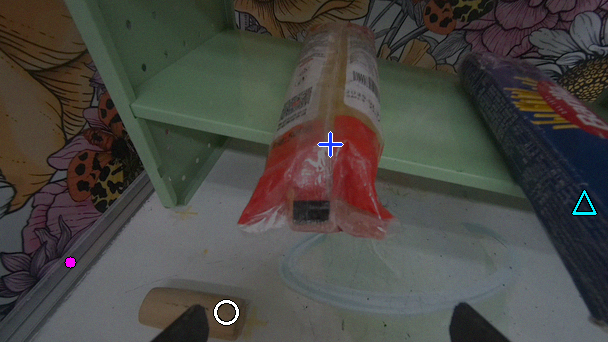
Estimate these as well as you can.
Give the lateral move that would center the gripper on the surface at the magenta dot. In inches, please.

About 10.0 in left, I think.

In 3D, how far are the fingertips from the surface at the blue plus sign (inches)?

Looks like 2.7 in.

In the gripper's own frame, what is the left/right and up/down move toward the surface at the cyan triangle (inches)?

Correction is 5.4 in right and 0.6 in up.

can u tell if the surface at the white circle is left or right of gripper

I'm going with left.

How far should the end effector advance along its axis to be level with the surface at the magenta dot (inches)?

Around 5.0 in forward.

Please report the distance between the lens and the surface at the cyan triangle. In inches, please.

I'd say 5.3 in.

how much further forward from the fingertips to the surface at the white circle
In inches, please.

2.6 in or so.

